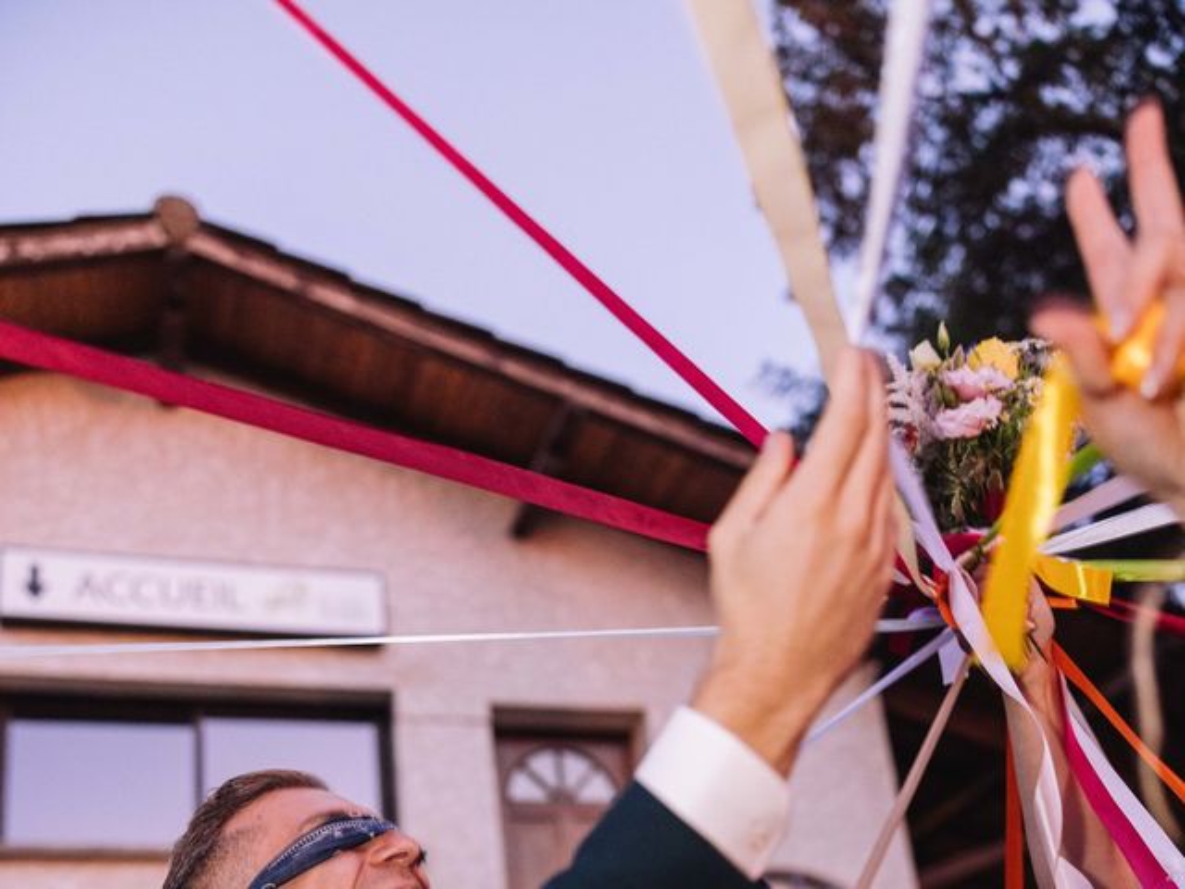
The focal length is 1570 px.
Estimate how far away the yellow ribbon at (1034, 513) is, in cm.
143.5
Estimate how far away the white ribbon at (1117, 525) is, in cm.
277.4
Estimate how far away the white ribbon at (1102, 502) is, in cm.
253.7
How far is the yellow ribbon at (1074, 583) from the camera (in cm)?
256.2
